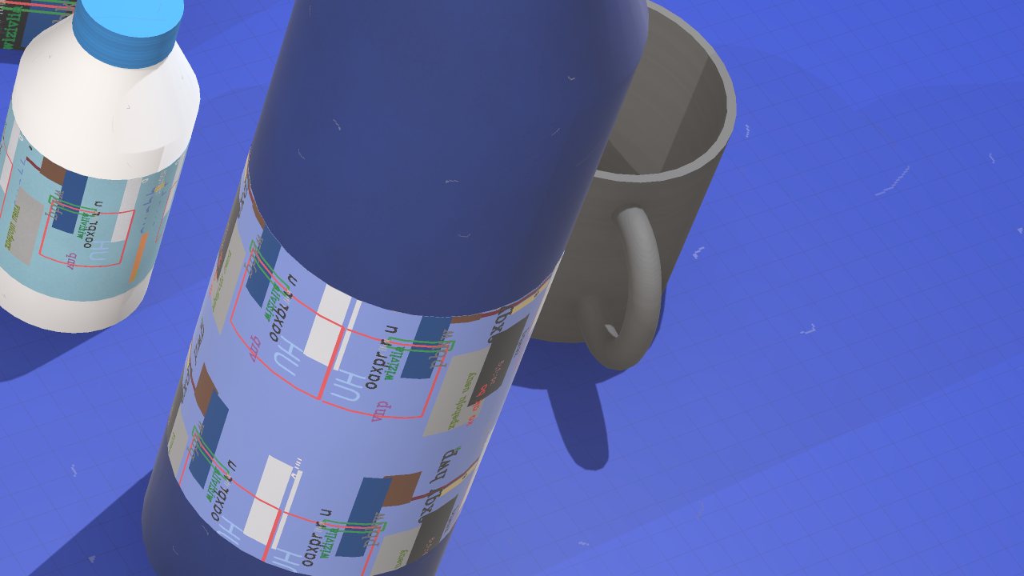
Q1. What depth would a depth sensor at the camera report for the bottle at pixel (93,162)?
a: 3.9 feet
b: 2.5 feet
A1. a

Q2. Estimate the distance that separates pixel (513,406) and the bottle at pixel (93,162). Report lengths in feet.
A2. 0.5 feet

Q3. Depth reading at pixel (607,149)?
a: 2.0 feet
b: 0.9 feet
c: 4.4 feet
d: 9.5 feet
A3. c

Q4. How far off is pixel (46,258) from whoever took this picture?
a: 2.4 feet
b: 4.0 feet
A4. b

Q5. does pixel (14,153) sit further than 9 feet away from the lens
a: Yes
b: No
A5. b

Q6. farther from camera: pixel (366,366) or pixel (513,406)?
a: pixel (366,366)
b: pixel (513,406)
A6. b

